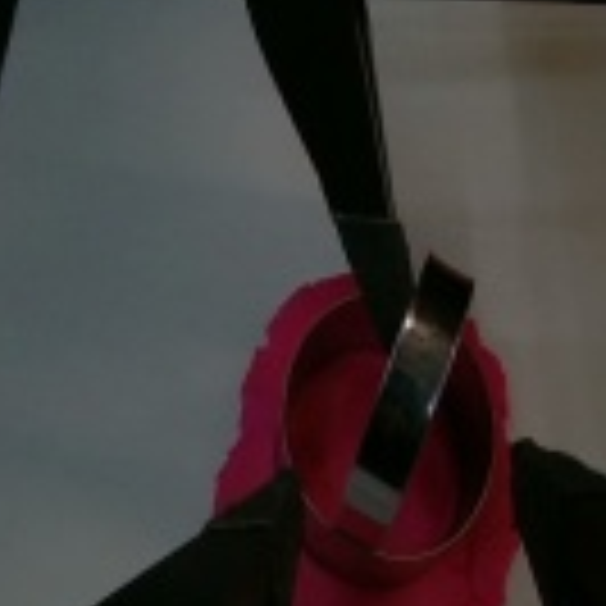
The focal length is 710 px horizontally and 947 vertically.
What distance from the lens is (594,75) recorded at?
0.29 meters

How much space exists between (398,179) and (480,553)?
11.6cm

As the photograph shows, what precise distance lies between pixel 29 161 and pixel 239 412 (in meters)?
0.11

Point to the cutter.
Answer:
(416,426)

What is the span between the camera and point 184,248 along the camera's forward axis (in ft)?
0.83

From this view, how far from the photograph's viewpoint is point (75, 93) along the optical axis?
28.4 centimetres

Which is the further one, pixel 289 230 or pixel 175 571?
pixel 289 230

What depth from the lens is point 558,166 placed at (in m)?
0.27

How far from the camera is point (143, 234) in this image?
0.26 metres

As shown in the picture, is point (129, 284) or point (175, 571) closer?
point (175, 571)

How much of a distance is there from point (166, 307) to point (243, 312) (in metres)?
0.03

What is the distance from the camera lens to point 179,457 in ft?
0.71

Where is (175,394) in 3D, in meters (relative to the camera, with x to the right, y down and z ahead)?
(-0.039, 0.022, 0.227)

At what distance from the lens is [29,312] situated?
0.793 ft

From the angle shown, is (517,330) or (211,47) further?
(211,47)

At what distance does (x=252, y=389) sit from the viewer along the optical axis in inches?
8.41

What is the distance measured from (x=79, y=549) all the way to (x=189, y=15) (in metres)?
0.17

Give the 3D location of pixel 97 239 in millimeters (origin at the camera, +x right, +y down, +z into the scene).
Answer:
(-69, -16, 254)
